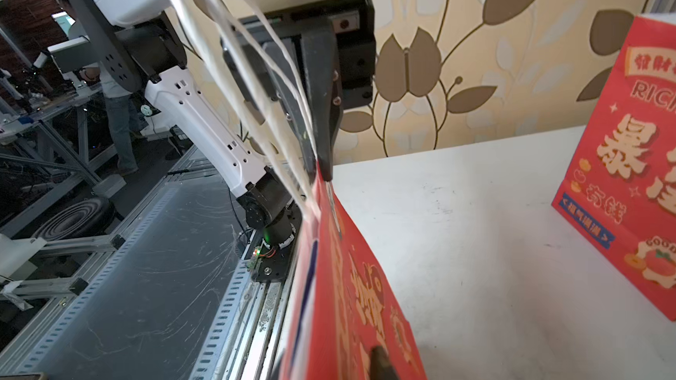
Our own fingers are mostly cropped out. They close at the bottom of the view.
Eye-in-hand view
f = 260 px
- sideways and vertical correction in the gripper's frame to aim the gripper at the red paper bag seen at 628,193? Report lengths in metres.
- 0.365 metres right, 0.034 metres down.
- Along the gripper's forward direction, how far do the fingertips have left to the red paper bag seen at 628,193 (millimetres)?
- 242 millimetres.
